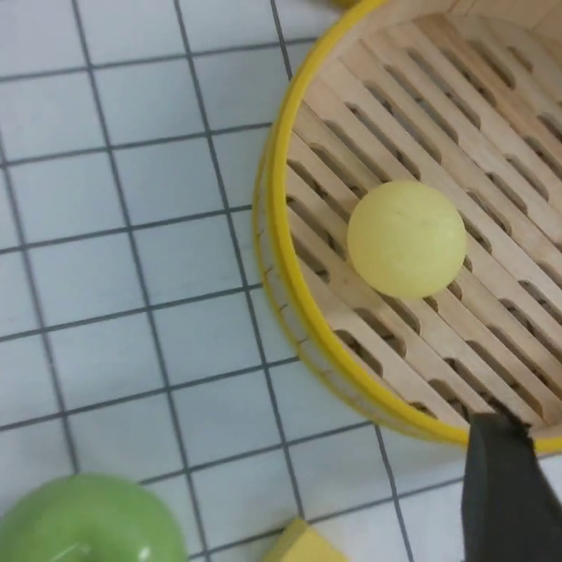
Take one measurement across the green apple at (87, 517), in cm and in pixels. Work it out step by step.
Physical span ≈ 6.2 cm
Edges: (3, 517), (172, 517)
Apparent span = 172 - 3 = 169 px
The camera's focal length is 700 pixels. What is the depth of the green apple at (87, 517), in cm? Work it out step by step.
Distance = focal length · physical span / apparent span = 700 · 6.2 / 169 = 25.7 cm
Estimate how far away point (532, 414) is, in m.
0.335
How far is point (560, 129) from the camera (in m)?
0.366
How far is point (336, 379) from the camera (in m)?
0.317
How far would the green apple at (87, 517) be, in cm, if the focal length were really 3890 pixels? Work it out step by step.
Distance = focal length · physical span / apparent span = 3890 · 6.2 / 169 = 142.7 cm
